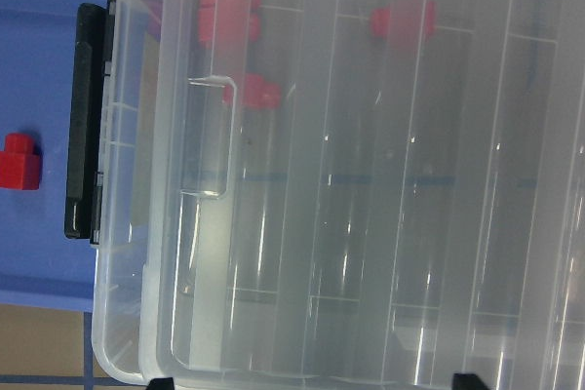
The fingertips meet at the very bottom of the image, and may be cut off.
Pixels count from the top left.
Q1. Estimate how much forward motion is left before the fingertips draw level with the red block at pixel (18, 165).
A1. 30.5 cm

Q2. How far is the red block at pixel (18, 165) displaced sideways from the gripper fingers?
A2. 27.5 cm left

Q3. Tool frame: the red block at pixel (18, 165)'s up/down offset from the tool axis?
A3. 8.2 cm up

